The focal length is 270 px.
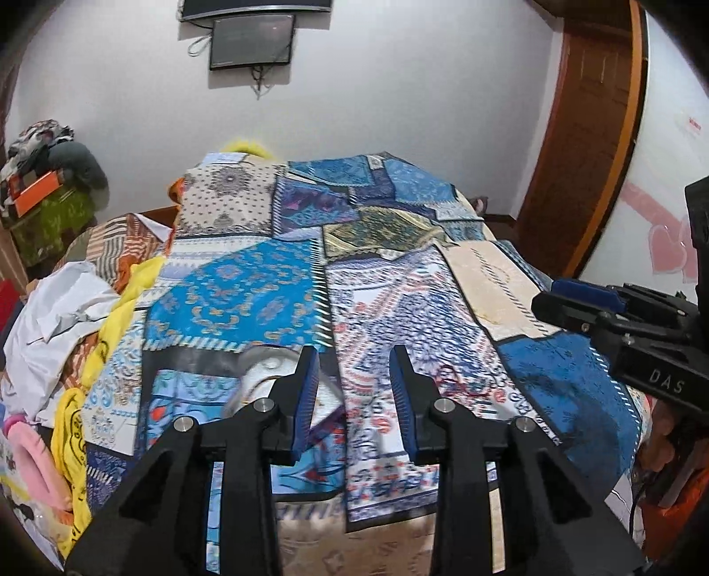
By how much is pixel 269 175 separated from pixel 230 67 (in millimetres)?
869

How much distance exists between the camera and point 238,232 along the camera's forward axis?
51.5 cm

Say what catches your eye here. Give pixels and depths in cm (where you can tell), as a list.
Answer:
- wooden door (590, 129)
- box (262, 377): 22.3 cm

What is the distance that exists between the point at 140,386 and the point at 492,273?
0.51 m

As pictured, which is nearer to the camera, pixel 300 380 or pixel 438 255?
pixel 300 380

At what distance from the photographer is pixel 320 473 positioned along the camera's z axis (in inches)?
6.93

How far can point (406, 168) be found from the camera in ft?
2.58

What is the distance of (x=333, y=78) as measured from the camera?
1.09 metres

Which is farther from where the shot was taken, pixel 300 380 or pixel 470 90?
pixel 470 90

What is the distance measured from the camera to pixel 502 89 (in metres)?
1.28

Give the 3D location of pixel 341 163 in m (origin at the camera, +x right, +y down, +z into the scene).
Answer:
(-0.047, -0.392, 0.815)

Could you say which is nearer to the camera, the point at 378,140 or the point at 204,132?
the point at 204,132

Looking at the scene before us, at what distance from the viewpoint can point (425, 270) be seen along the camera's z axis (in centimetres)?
33.4

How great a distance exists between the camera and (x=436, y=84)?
4.007 feet

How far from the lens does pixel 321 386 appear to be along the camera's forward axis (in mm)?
217

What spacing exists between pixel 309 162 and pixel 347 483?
0.86 m

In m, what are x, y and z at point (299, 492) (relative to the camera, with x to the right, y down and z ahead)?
(-0.043, 0.156, 0.160)

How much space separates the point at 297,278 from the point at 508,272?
0.33 meters
